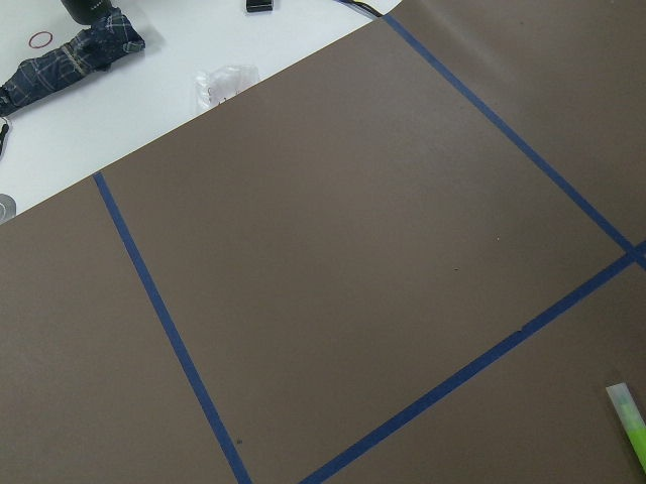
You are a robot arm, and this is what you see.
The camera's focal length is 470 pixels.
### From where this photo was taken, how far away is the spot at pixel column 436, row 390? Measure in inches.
16.0 inches

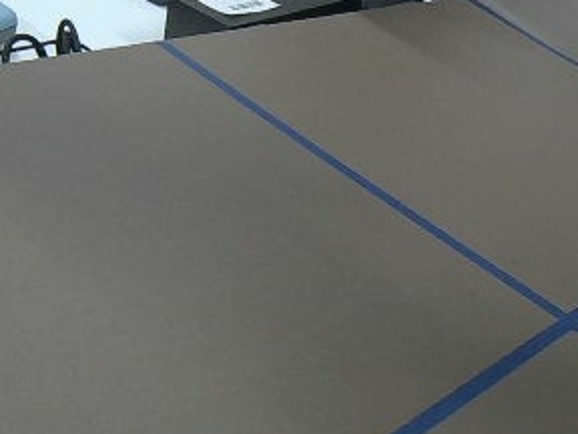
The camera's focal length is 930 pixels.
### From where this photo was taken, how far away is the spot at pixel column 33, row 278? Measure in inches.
19.2 inches

